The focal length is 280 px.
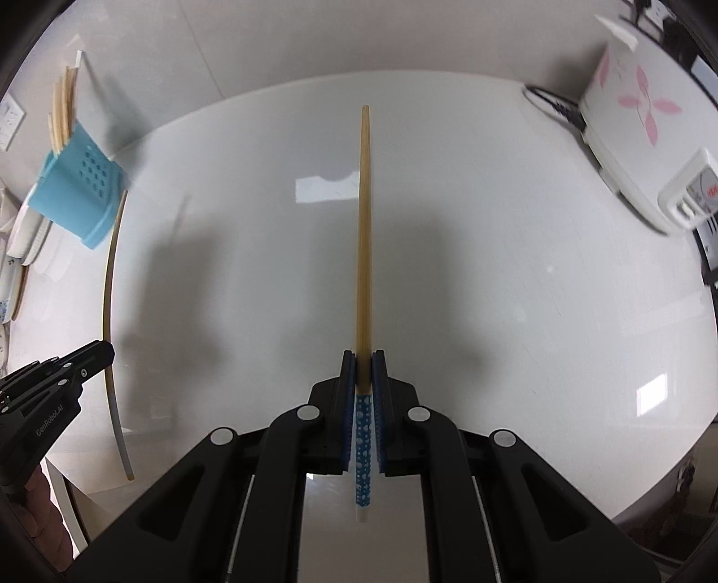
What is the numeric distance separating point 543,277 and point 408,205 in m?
0.118

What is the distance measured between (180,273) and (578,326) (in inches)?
12.74

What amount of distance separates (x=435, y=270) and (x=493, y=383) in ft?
0.284

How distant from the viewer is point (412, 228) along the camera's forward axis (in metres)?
0.195

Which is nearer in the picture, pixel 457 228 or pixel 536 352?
pixel 536 352

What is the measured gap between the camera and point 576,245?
18.6 centimetres

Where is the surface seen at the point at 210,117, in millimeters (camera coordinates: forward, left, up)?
(260, 200, 224)

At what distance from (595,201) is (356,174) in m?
0.244

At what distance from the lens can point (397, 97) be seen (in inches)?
9.62

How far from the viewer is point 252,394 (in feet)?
0.541

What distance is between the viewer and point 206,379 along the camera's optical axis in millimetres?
169

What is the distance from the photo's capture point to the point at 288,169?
219 millimetres

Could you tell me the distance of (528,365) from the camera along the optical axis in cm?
16.2

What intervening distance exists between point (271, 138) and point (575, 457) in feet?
1.281

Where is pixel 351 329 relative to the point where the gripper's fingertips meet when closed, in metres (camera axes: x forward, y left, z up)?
(0.046, 0.011, 0.013)

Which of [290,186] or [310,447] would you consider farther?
[290,186]

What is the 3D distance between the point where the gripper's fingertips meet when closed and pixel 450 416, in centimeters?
7.2

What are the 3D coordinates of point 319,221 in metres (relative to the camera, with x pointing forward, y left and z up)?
(0.200, 0.035, 0.053)

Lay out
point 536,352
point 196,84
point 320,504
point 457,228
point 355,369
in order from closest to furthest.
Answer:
point 355,369, point 320,504, point 536,352, point 457,228, point 196,84

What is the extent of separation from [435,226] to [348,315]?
0.090m

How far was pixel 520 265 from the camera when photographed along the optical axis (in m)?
0.183

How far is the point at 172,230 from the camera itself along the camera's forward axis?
209 mm

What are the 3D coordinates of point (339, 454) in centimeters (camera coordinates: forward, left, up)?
(6.7, 0.7, -4.5)

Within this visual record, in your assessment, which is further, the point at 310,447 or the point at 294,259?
the point at 294,259

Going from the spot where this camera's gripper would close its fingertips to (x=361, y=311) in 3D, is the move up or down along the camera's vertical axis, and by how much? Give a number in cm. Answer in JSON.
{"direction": "up", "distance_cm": 2.8}

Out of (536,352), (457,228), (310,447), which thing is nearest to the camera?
(310,447)

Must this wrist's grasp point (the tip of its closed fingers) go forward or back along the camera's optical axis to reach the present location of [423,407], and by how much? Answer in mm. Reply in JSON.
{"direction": "back", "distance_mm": 47}
